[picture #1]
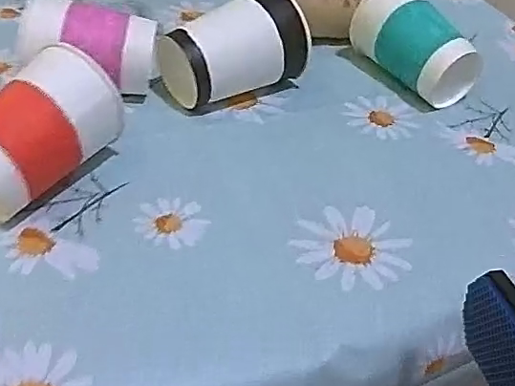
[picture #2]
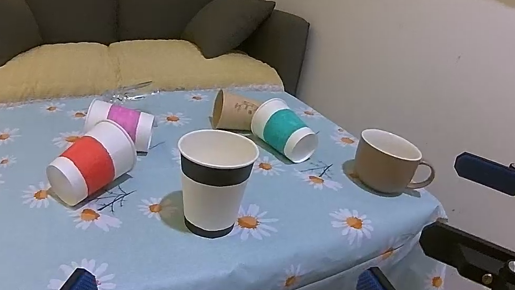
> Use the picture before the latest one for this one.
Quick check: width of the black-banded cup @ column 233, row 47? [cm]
6.4 cm
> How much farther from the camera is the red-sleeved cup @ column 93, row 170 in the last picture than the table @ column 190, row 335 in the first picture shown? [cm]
6.5 cm
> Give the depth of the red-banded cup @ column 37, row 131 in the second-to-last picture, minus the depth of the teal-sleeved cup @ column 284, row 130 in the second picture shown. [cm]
-17.1 cm
